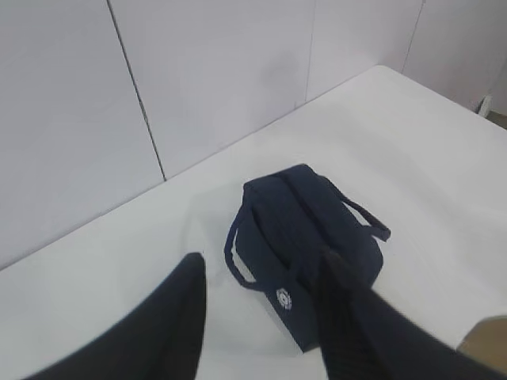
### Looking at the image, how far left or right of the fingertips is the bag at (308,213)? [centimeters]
right by 6.9 centimeters

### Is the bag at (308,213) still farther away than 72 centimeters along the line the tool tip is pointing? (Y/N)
N

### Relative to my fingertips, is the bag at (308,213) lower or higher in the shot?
higher

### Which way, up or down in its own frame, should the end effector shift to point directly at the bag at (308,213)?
down

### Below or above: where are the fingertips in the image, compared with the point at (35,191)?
below

